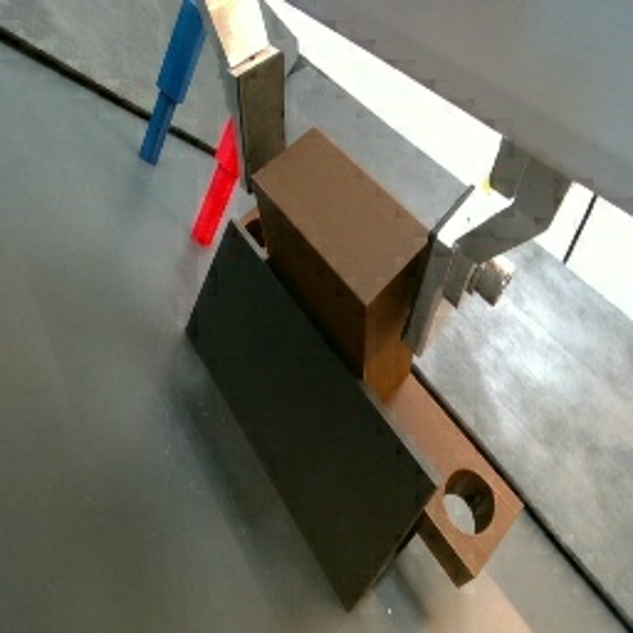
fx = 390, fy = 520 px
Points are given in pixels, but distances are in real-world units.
Going straight from point (337, 451) to point (80, 100) covers 12.9 inches.
From the lens, point (441, 446) is about 6.5 inches away.
Comparing point (105, 201) and point (80, 100), the more distant object is point (80, 100).
The estimated depth of point (176, 522) from the camera is 4.6 inches.
Out of point (337, 451) and point (565, 441), the one further from the camera is point (565, 441).
